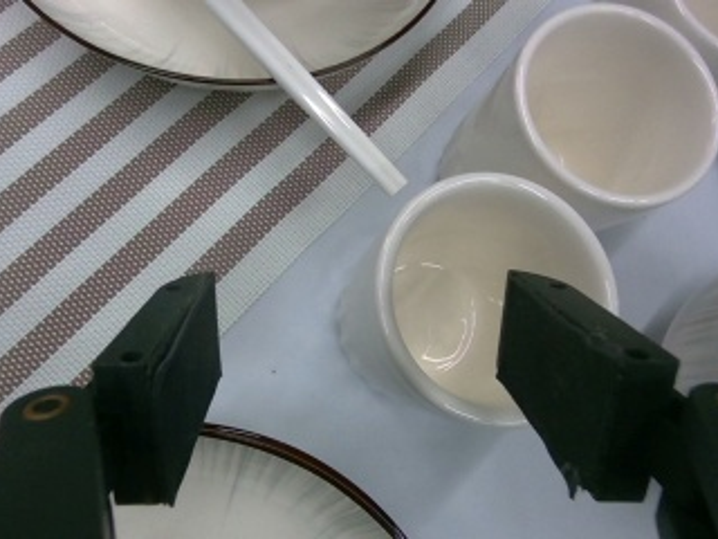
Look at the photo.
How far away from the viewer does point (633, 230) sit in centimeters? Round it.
I'd estimate 22 centimeters.
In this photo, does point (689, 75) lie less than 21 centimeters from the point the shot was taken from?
Yep.
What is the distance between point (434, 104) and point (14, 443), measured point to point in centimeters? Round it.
Estimated: 19 centimeters.
